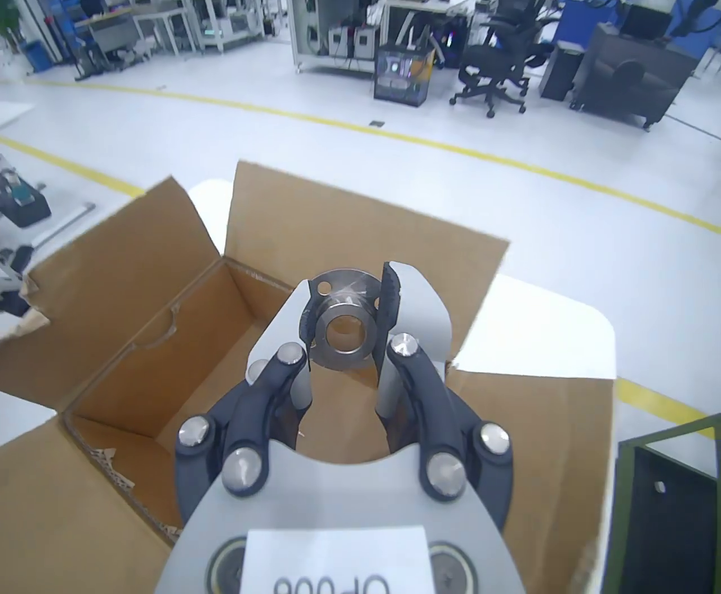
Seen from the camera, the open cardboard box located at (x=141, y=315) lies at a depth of twenty-nine centimetres.
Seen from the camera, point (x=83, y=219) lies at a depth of one hundred sixty centimetres.
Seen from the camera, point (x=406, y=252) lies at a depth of twenty-six centimetres.
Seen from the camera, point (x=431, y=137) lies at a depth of two hundred twelve centimetres.
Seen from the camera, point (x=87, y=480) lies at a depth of twenty centimetres.
